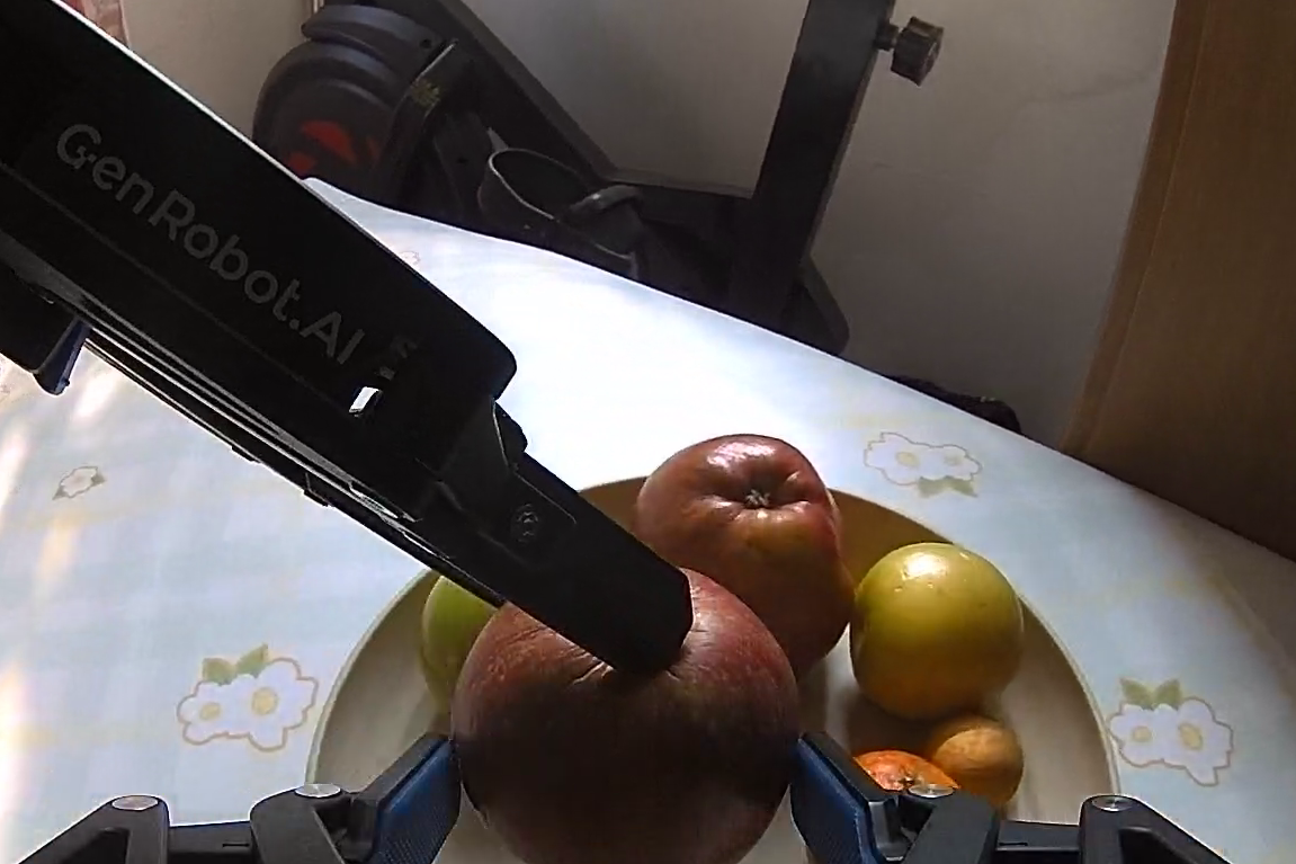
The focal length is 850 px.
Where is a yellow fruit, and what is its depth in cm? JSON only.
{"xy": [935, 628], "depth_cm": 19.1}
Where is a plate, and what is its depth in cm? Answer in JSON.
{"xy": [1057, 667], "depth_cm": 20.0}
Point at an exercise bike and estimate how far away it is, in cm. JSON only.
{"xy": [810, 103], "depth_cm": 59.6}
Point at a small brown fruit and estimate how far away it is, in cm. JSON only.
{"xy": [975, 753], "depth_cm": 18.0}
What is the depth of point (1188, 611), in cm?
24.5
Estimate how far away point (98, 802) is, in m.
0.206
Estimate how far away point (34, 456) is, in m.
0.324
